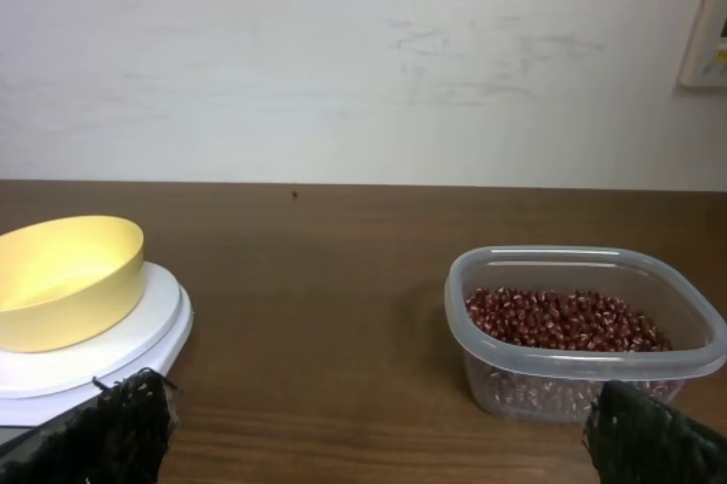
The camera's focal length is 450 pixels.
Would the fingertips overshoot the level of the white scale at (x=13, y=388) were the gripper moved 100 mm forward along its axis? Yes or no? No.
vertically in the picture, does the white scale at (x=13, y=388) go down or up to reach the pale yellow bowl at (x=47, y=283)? up
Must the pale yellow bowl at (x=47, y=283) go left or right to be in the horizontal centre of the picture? right
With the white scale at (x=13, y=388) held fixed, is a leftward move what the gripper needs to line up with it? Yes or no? Yes.
